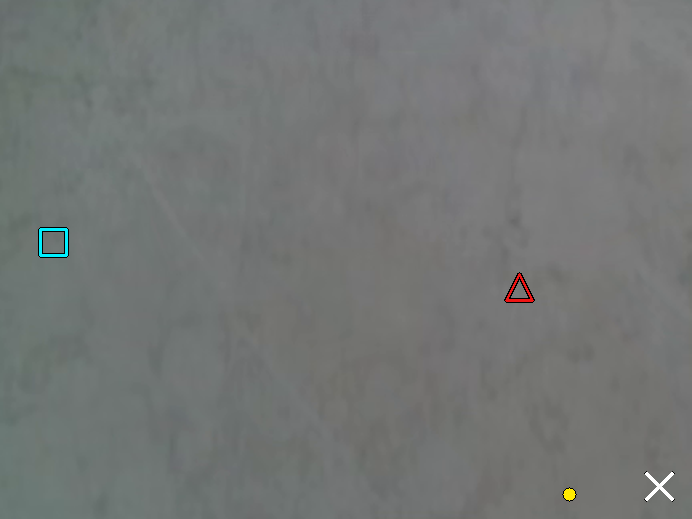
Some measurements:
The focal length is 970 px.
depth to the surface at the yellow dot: 54.5 cm
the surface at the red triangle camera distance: 56.1 cm
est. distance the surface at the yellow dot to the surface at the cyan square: 33.5 cm
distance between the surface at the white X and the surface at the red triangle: 13.6 cm
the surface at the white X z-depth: 54.1 cm
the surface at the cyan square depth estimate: 59.2 cm
